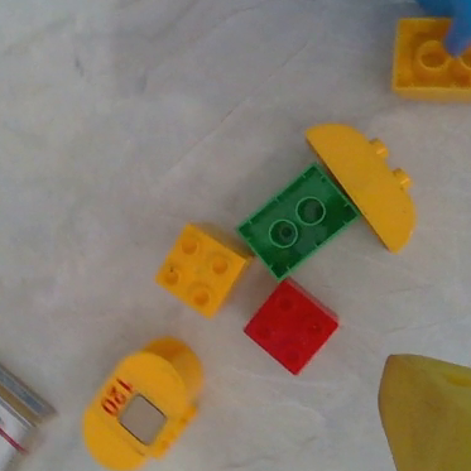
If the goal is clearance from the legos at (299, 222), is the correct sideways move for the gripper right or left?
left

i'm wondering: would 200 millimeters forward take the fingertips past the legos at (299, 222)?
Yes

